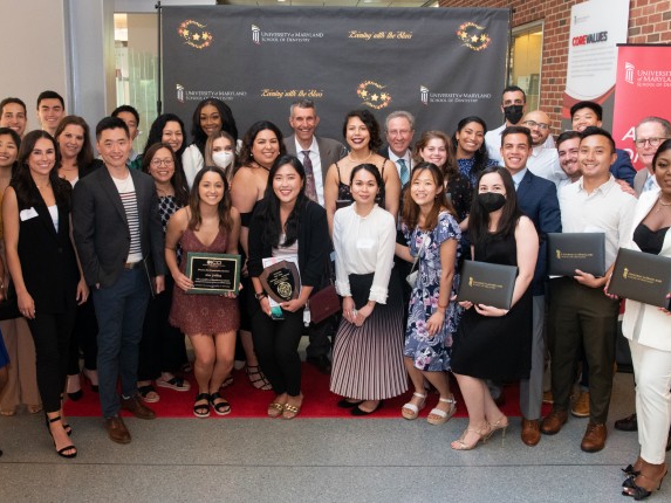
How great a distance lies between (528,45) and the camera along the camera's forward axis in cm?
897

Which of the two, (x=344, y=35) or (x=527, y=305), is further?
(x=344, y=35)

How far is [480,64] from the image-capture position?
710cm

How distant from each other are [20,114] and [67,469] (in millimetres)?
2631

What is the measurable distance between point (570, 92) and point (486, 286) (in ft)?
12.5

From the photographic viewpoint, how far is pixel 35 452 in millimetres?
4328

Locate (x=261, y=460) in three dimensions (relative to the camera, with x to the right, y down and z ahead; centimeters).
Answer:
(-41, 116, 429)

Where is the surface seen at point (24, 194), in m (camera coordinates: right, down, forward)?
(-1.63, -0.30, 4.00)

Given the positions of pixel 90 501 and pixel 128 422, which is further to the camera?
pixel 128 422

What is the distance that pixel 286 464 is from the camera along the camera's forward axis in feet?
13.9

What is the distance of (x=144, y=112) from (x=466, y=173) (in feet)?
12.4

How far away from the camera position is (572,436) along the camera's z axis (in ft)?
15.4

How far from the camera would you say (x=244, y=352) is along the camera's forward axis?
5592mm

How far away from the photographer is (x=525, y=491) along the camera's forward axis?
13.1 feet

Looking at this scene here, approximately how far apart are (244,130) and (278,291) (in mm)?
2797

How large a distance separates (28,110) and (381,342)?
405 centimetres

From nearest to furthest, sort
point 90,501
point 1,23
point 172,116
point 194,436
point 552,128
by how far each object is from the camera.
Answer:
point 90,501
point 194,436
point 172,116
point 1,23
point 552,128

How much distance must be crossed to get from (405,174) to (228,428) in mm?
2121

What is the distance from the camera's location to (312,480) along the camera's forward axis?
408 centimetres

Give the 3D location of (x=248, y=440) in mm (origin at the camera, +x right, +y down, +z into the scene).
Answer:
(-510, 1112, 4549)

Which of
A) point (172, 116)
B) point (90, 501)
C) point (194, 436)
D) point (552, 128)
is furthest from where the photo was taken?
point (552, 128)

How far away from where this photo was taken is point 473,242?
4.37 m

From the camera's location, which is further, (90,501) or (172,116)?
(172,116)
